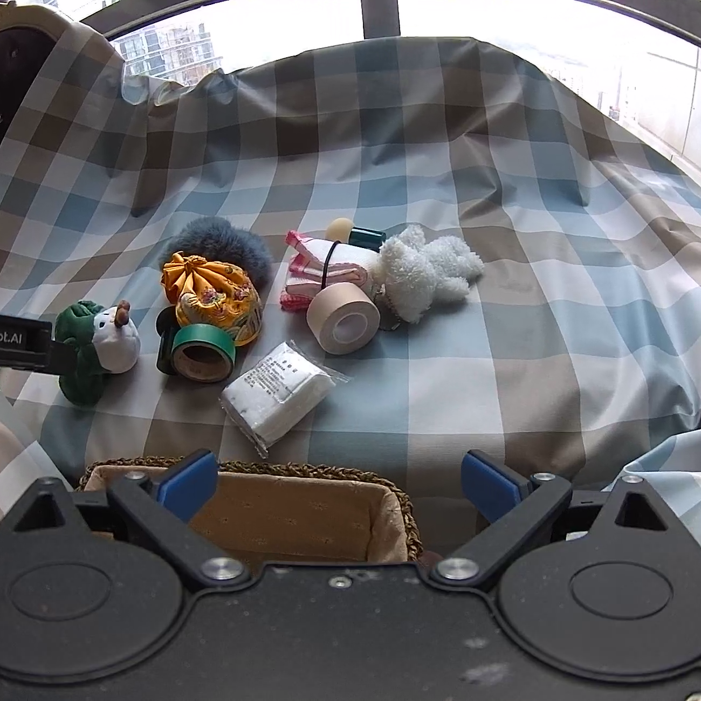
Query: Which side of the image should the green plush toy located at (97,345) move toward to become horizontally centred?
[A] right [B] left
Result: A
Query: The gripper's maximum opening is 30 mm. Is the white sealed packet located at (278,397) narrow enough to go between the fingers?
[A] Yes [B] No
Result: B
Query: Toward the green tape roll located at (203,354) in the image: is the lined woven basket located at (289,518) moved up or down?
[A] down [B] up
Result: B
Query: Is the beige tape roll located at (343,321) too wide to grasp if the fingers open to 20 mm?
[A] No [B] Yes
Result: B
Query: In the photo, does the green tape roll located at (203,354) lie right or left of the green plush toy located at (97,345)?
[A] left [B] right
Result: B
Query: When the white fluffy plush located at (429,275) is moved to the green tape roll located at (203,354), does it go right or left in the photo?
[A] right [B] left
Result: B
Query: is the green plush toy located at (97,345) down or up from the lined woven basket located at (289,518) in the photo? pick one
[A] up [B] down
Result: A
